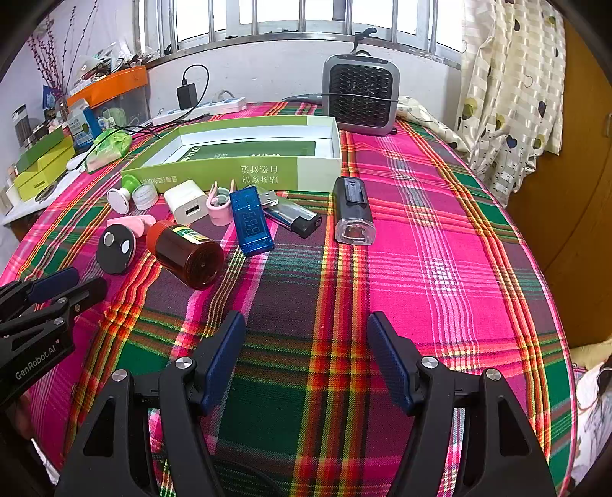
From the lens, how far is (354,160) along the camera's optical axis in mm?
257

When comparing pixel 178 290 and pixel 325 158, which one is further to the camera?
pixel 325 158

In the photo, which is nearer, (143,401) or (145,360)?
(143,401)

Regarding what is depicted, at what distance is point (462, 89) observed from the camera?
428 millimetres

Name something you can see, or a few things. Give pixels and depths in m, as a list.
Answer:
- plaid tablecloth (440,237): 0.170 m

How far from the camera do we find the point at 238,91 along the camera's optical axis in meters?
0.58

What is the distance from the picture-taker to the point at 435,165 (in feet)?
0.88

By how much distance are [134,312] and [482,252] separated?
0.27 m

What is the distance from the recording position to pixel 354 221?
15.2 cm

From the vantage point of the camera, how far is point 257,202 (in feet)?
0.54

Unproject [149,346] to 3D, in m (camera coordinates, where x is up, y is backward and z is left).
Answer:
(-0.052, -0.108, 0.090)

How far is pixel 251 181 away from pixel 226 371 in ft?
0.54

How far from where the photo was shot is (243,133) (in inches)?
11.71

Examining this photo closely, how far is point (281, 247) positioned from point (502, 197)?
100.3cm

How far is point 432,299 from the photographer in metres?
0.13

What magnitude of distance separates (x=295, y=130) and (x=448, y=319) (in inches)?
11.48

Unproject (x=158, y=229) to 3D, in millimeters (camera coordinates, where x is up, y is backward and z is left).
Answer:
(18, -133, 96)

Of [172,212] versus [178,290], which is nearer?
[178,290]
